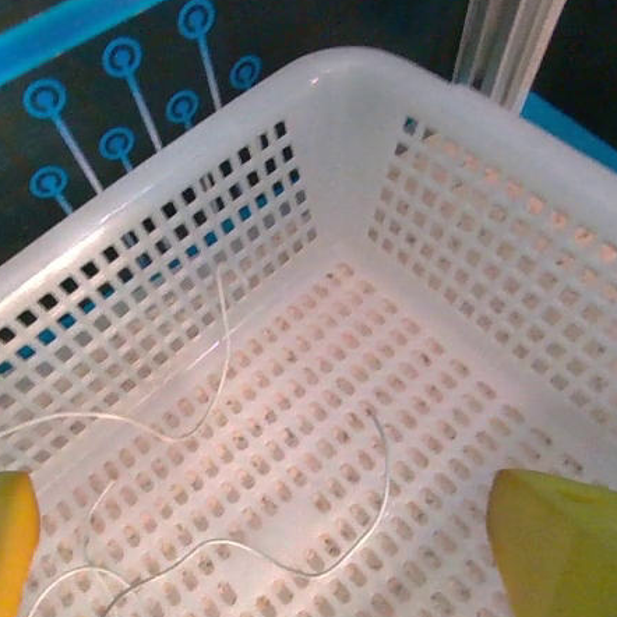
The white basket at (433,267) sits 8.2 inches from the gripper's fingertips.
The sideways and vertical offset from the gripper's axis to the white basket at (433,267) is 3.5 inches right and 1.4 inches down.
